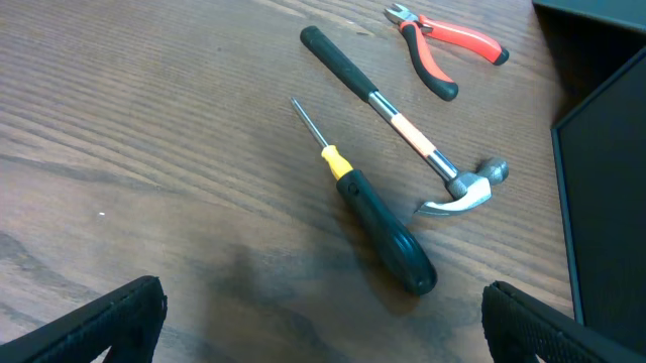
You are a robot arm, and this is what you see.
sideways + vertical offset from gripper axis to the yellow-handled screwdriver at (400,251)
Right by 39 millimeters, down by 34 millimeters.
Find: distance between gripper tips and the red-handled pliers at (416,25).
250 millimeters.
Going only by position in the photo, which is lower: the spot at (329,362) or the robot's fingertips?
The spot at (329,362).
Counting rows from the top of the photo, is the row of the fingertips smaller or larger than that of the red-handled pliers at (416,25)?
Larger.
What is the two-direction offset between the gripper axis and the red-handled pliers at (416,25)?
Right by 75 millimeters, up by 70 millimeters.
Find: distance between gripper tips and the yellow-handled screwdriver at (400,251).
84 millimeters.
